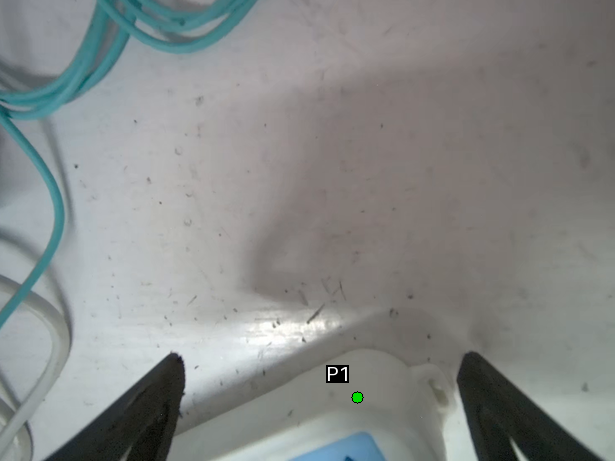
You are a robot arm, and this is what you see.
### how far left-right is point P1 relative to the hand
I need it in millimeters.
Probably 12 mm right.

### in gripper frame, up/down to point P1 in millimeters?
About 6 mm down.

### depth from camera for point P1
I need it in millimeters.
It's roughly 92 mm from the lens.

